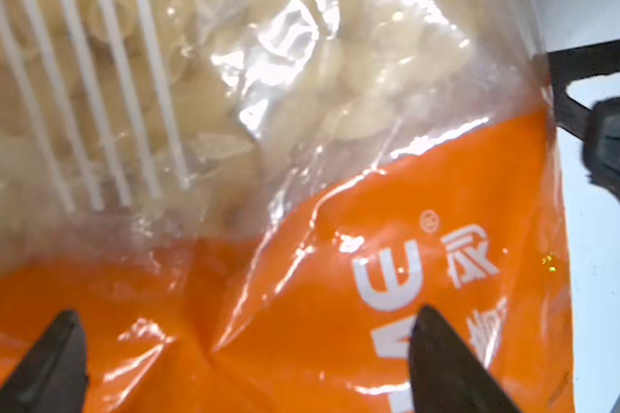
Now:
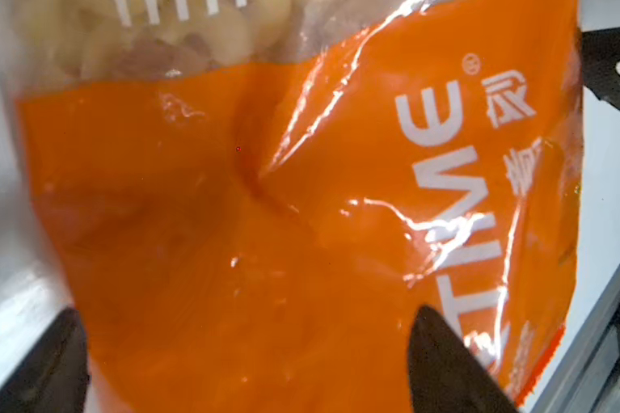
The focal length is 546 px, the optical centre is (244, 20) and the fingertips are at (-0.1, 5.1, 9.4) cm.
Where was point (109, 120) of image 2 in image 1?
[57, 298]
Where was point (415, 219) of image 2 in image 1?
[377, 388]
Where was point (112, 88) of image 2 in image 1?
[59, 268]
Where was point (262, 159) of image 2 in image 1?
[214, 334]
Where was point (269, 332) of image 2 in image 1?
out of view
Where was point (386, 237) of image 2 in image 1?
[347, 408]
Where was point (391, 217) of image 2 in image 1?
[351, 388]
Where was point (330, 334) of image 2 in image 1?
out of view
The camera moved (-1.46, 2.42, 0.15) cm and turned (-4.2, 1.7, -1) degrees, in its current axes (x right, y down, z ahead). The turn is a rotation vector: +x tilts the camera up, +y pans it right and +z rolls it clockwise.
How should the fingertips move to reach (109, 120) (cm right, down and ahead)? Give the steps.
Match in image 1: (57, 298)
Lens distortion: small, but non-square pixels can throw off triangulation
Depth ~ 10.8 cm
Right of the camera ~ -2.7 cm
Down from the camera ~ 1.8 cm
From the fingertips = (right, down, depth) - fingertips = (-2.7, 1.8, 10.8) - (-0.1, 5.1, 9.4) = (-2.6, -3.3, 1.4) cm
Would closing now pinch that exact spot? no
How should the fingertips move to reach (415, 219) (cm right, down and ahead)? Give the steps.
Match in image 1: (377, 388)
Lens distortion: small, but non-square pixels can throw off triangulation
Depth ~ 12.2 cm
Right of the camera ~ 3.8 cm
Down from the camera ~ 4.2 cm
From the fingertips = (right, down, depth) - fingertips = (3.8, 4.2, 12.2) - (-0.1, 5.1, 9.4) = (3.9, -0.9, 2.8) cm
Would closing now pinch that exact spot? no
